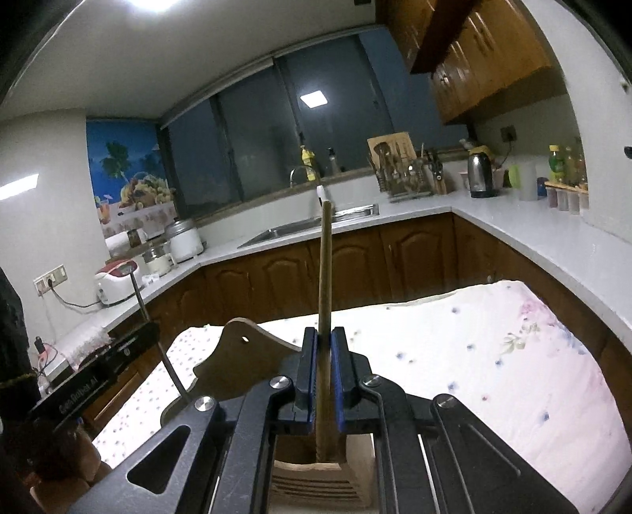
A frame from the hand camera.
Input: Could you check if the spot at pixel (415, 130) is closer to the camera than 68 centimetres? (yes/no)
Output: No.
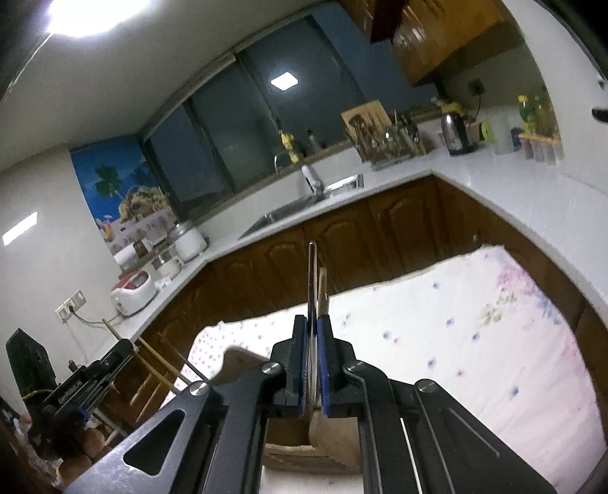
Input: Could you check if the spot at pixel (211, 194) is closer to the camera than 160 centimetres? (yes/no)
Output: No.
